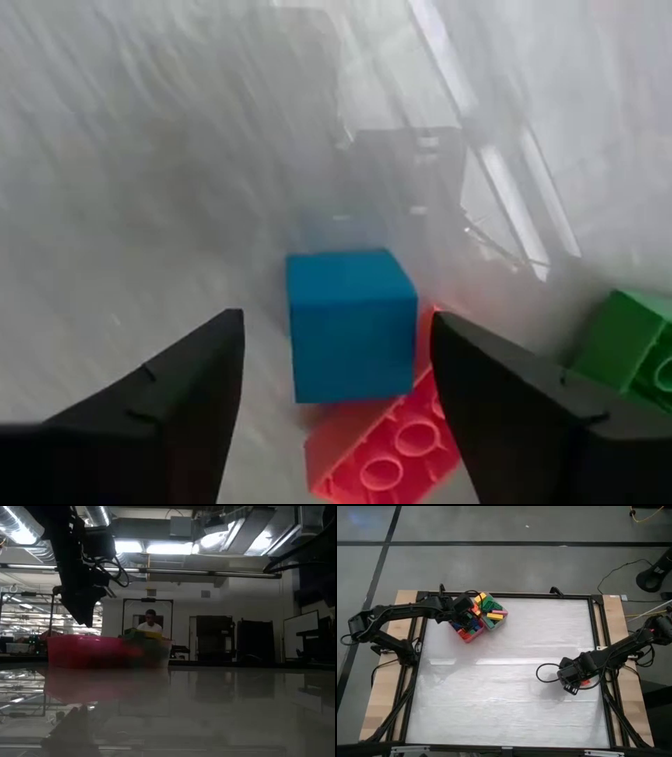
The range from the camera to the spot at pixel (420,316) is 144 millimetres.
When the red block at (390,449) and the blue cube block at (350,322) are compared by camera distance, the farther is the red block.
Of the two, the spot at pixel (258,407) and the spot at pixel (527,132), the one nearest the camera is the spot at pixel (527,132).
In this image, the depth of the spot at pixel (401,318) is roughly 109 millimetres.
Checking the spot at pixel (27,244) against the spot at pixel (213,328), the farther from the camera turns out to be the spot at pixel (27,244).
The estimated distance from the red block at (390,449) to the spot at pixel (27,244) is 120 millimetres.
